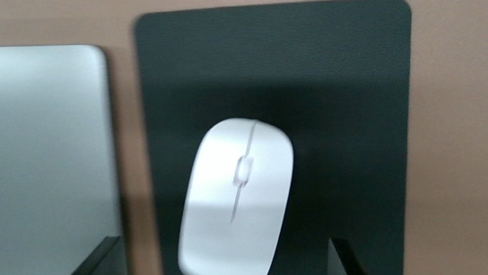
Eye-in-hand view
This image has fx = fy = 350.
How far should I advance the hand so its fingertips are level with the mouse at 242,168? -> Roughly 51mm.
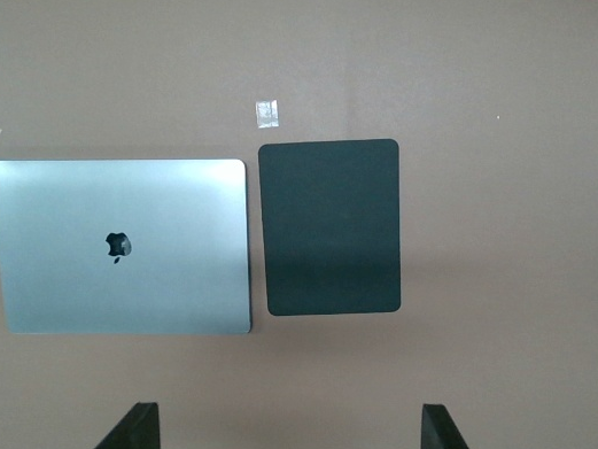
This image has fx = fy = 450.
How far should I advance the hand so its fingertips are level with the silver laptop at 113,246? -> Roughly 366mm.
